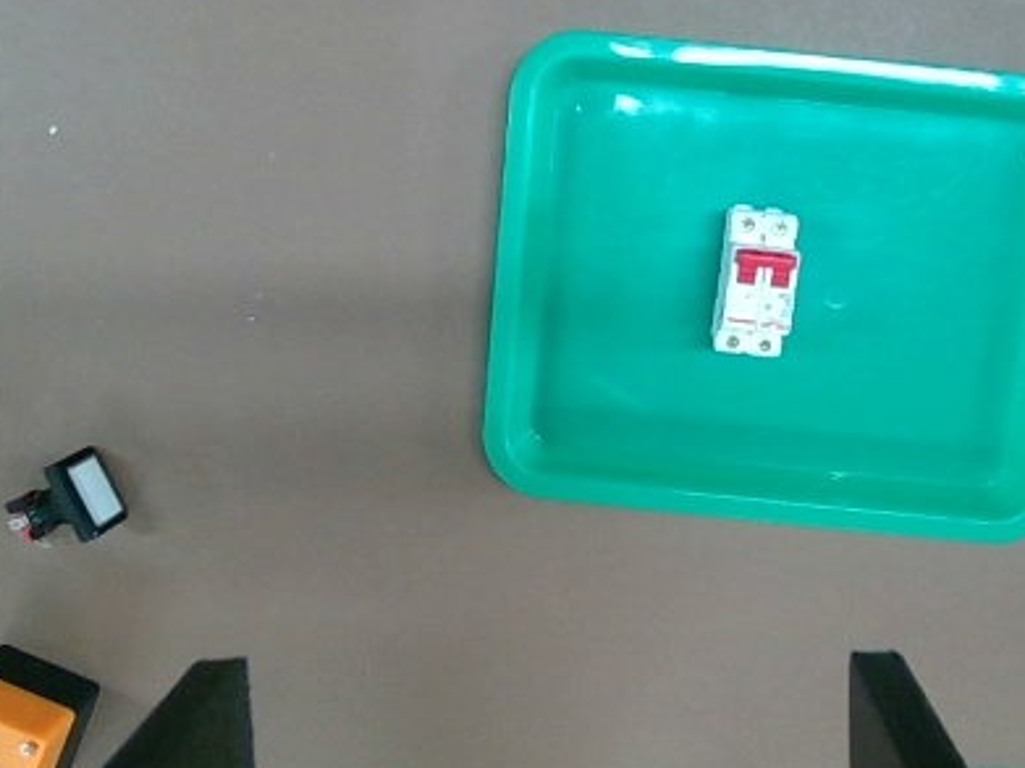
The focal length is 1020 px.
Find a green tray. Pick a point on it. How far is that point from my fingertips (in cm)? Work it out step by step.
Where the fingertips would meet: pixel (550, 672), depth ≈ 16.4 cm
Green tray: pixel (945, 192), depth ≈ 57.8 cm
Ahead = object depth - fingertip depth = 57.8 - 16.4 = 41.4 cm
Right of the fingertips ≈ 19.8 cm
Down from the fingertips ≈ -12.3 cm
Distance = sqrt(ahead^2 + right^2 + down^2) = sqrt(41.4^2 + 19.8^2 + (-12.3)^2) = 47.5 cm
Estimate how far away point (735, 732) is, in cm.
63.1
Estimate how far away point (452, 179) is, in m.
0.59
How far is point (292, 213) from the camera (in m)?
0.59
